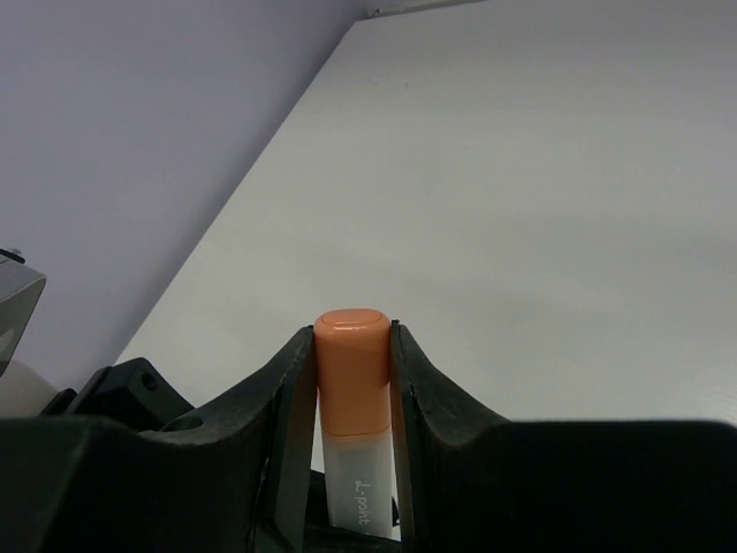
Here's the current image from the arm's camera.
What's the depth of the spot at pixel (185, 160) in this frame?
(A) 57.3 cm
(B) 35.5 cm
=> A
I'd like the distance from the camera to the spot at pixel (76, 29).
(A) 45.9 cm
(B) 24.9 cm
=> A
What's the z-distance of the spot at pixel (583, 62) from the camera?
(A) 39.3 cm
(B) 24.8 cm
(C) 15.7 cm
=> A
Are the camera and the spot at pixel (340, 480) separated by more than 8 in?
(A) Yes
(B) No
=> B
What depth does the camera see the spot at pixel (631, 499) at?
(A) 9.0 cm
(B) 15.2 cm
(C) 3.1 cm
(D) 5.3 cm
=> C
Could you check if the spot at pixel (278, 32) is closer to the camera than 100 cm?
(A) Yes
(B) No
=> A
